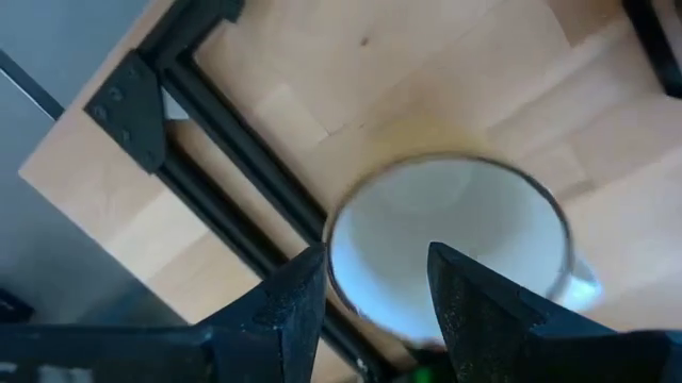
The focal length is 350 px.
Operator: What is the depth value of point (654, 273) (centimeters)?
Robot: 26.8 centimeters
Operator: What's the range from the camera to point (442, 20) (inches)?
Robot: 8.2 inches
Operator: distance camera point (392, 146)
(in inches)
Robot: 9.8 inches
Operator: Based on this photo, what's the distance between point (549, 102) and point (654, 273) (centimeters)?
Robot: 17.1 centimeters
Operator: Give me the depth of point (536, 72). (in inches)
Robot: 8.4 inches
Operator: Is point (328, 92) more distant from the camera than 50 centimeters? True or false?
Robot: false
